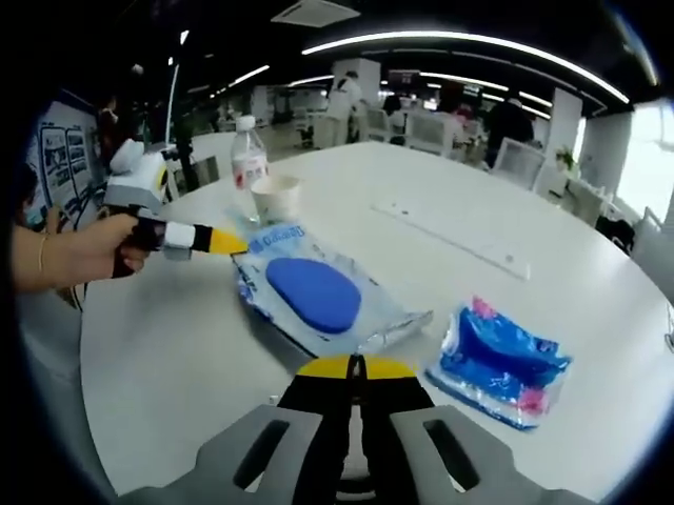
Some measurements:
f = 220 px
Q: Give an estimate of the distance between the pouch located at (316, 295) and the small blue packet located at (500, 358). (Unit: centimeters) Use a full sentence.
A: The distance separating the pouch located at (316, 295) and the small blue packet located at (500, 358) is roughly 17.5 cm.
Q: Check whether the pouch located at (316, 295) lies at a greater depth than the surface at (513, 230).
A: no
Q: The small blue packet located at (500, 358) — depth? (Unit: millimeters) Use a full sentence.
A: The distance from the camera to the small blue packet located at (500, 358) is 147 mm.
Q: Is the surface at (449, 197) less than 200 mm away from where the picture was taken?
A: no
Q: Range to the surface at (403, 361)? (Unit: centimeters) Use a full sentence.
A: Measured from the camera, the surface at (403, 361) is 17.4 cm away.
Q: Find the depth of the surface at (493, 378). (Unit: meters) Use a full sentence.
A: The distance from the camera to the surface at (493, 378) is 0.144 m.
